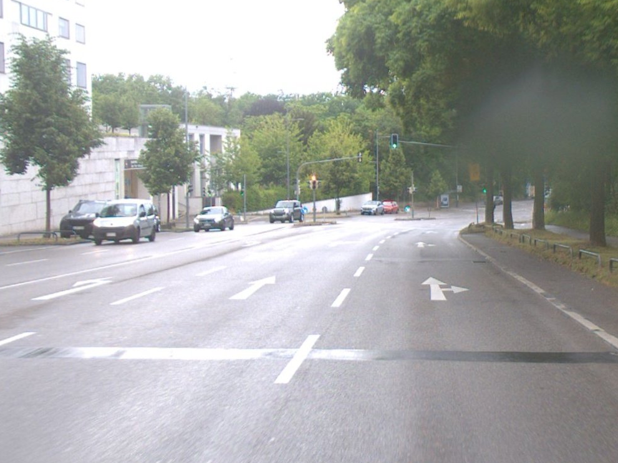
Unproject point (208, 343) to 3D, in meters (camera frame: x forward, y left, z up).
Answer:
(11.55, 1.11, -1.20)

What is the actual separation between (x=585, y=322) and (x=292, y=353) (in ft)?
15.0

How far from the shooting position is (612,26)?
12.1 meters

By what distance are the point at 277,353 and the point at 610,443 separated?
4.74 meters

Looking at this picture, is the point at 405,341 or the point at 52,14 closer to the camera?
the point at 405,341

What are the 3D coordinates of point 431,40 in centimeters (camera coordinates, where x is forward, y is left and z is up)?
(2063, -253, 378)

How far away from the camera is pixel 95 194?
70.9 meters

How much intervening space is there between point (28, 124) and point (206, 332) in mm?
32608

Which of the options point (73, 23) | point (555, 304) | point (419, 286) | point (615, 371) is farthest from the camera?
point (73, 23)

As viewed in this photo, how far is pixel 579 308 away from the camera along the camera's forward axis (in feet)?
48.8

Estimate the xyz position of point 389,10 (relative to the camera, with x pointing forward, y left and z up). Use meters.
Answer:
(22.73, -1.82, 4.81)

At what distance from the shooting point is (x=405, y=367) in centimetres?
974

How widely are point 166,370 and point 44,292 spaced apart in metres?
10.2

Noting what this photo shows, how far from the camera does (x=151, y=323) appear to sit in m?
13.7

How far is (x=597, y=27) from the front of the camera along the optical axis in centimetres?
1226

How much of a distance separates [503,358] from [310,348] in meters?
2.18

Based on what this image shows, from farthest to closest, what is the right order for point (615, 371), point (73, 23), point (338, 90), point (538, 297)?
point (73, 23)
point (338, 90)
point (538, 297)
point (615, 371)

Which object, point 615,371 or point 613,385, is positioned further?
point 615,371

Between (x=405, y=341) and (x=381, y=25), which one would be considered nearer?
(x=405, y=341)

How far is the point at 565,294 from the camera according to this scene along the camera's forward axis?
17163mm

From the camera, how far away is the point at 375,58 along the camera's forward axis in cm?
2325

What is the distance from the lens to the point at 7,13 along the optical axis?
68673 millimetres

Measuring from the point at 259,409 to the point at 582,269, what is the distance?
48.8 feet
